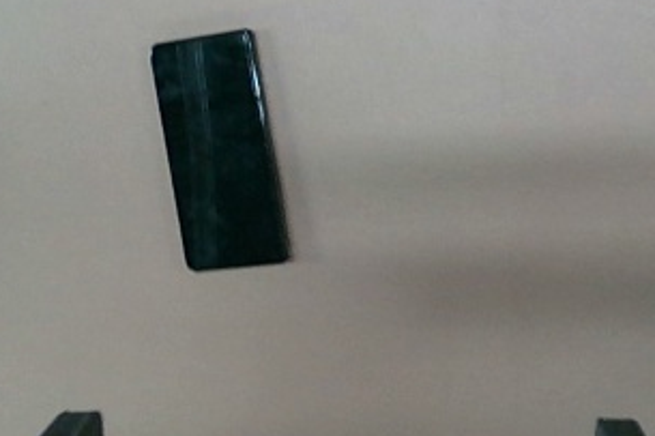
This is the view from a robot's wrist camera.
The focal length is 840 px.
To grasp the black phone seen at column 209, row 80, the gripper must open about 0.073 m.
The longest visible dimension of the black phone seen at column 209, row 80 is 0.154 m.
